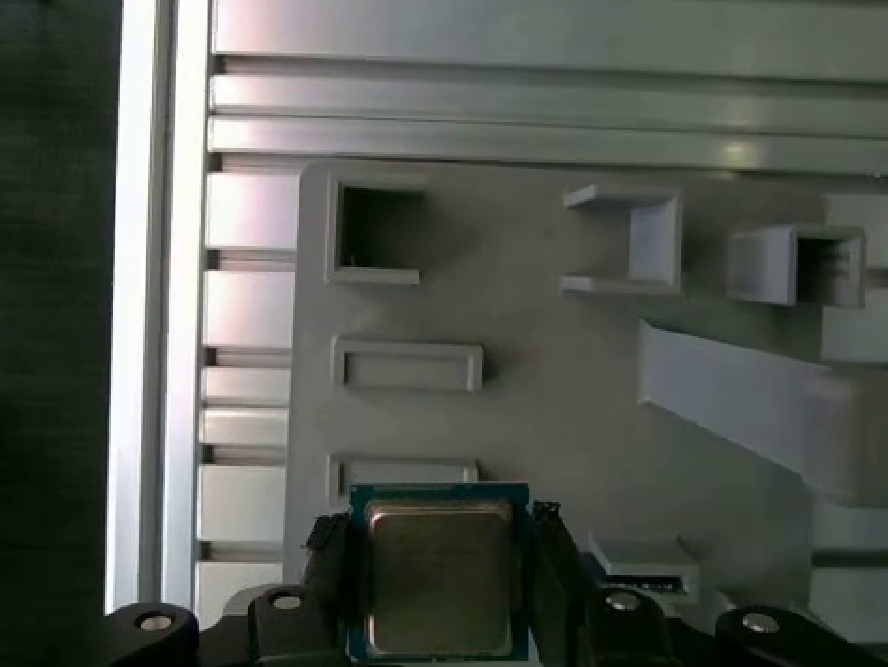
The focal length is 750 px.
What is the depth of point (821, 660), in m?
0.096
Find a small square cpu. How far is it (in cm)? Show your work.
Position in the image: (444, 543)
Opposite edges: (363, 572), (520, 572)
Size in the image = 520 - 363 = 157 px
Actual size ≈ 3.1 cm
Distance from the camera = focal length * actual size / size in the image = 750 * 3.1 / 157 = 14.8 cm
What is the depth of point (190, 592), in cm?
30.2
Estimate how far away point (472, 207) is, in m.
0.301
